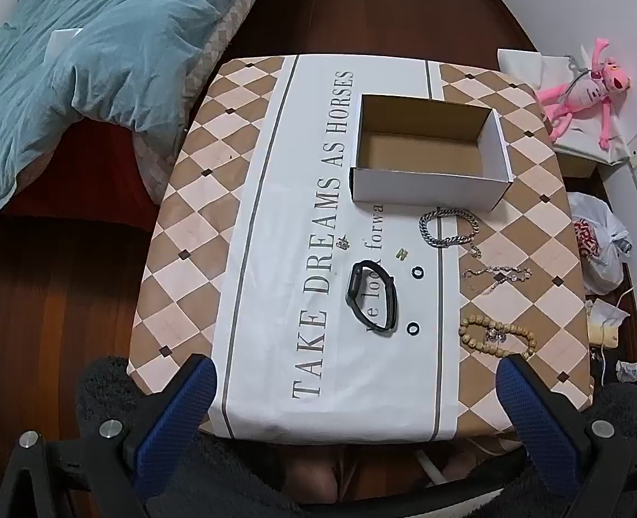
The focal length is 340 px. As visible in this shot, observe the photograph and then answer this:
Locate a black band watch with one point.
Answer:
[371, 305]

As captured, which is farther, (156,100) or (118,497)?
(156,100)

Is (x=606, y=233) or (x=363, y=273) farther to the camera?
(x=606, y=233)

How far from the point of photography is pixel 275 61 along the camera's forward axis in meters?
0.53

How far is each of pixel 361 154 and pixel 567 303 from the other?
33.0 cm

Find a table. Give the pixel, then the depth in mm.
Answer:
(219,191), 433 mm

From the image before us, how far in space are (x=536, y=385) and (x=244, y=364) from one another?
31.5cm

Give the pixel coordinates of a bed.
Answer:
[91, 45]

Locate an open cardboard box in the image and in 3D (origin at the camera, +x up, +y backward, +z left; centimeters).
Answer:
(430, 151), at (14.6, -42.6, -14.8)

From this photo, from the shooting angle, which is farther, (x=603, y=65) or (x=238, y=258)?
(x=603, y=65)

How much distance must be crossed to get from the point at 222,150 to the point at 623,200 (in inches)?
40.92

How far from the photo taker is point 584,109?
71.2cm

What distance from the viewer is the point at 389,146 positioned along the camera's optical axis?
17.07 inches

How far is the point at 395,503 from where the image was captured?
1.048 feet

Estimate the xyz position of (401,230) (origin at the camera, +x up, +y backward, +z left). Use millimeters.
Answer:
(34, -391, -97)

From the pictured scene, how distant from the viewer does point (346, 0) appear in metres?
1.34

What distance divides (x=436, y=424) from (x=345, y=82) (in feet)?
1.63

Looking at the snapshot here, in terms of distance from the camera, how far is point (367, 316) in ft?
1.18

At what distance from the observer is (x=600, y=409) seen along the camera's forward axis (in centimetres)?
30.9

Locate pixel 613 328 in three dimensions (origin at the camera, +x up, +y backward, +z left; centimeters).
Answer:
(-18.2, -61.4, -74.7)

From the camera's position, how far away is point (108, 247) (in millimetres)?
933
